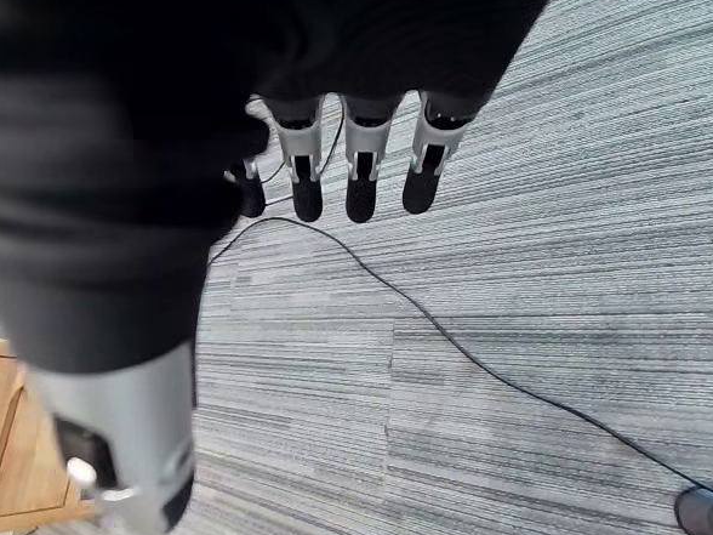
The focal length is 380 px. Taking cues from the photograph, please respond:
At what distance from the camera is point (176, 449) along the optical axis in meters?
0.06

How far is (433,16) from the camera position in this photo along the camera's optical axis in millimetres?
64

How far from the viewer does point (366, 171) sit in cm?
16.5

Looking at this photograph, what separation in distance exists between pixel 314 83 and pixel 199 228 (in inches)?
1.52

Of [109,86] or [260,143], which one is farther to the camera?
[260,143]

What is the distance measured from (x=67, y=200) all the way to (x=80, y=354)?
0.80 inches

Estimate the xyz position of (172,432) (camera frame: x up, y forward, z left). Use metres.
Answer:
(-0.027, 0.061, 0.030)

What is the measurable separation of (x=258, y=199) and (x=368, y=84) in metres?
0.09

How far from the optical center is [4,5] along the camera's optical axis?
0.113 feet

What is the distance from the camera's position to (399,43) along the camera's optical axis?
0.07 metres

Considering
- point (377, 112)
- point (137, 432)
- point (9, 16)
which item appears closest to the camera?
point (9, 16)

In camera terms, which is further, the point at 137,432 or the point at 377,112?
the point at 377,112

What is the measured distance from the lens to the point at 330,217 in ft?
2.25

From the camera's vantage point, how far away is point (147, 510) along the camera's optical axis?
6.3 centimetres

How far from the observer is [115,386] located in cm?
5.2

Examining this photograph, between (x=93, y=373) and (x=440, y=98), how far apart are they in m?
0.09

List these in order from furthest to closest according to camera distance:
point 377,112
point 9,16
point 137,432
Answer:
point 377,112 → point 137,432 → point 9,16

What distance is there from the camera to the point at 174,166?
1.79 inches

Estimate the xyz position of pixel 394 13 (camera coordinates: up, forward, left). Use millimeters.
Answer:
(39, 62, -6)

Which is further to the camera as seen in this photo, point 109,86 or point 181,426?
point 181,426

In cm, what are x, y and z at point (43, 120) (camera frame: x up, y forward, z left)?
(1.4, 3.9, 3.1)
